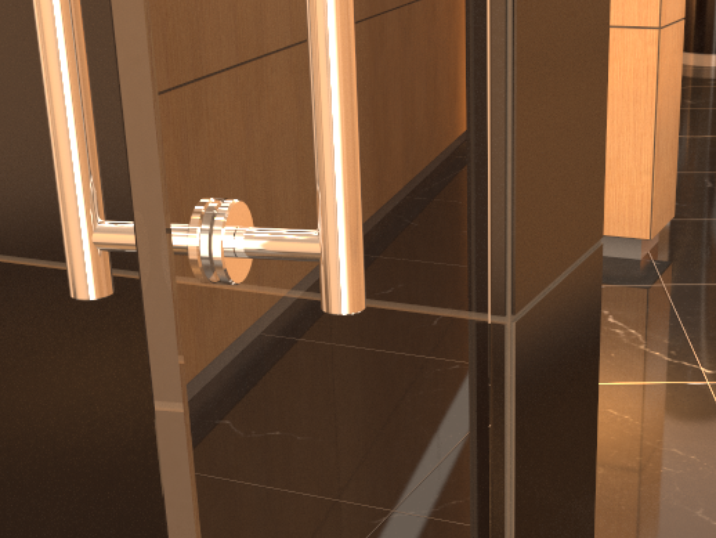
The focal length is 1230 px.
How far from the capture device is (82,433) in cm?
188

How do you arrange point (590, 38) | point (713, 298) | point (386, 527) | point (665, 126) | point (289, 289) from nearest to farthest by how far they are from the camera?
point (289, 289), point (386, 527), point (590, 38), point (713, 298), point (665, 126)

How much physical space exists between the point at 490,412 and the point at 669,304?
9.93ft

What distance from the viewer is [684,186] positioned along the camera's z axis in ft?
20.3

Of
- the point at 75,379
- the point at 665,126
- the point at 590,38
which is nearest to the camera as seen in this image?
the point at 590,38

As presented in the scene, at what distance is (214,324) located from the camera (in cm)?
68

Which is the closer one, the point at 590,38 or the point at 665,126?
the point at 590,38

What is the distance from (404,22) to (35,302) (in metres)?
0.99

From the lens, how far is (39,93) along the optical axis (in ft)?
5.69

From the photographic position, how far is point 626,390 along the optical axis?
12.0 ft

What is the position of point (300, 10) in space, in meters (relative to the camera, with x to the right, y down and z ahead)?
(-0.04, -0.16, 0.79)

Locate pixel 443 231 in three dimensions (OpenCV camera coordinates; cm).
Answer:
(8, -4, 122)

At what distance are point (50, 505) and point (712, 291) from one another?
3176 millimetres

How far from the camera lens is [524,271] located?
4.99 ft

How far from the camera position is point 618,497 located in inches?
118

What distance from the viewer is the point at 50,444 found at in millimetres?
1919

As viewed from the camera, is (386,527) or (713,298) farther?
(713,298)

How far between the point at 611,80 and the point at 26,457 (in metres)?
3.36

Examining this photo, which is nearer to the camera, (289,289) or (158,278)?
(158,278)

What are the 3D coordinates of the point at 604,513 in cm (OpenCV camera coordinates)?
(60, 60, 292)

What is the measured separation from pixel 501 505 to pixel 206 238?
1011 millimetres

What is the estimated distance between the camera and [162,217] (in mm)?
617

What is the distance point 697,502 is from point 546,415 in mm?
1455
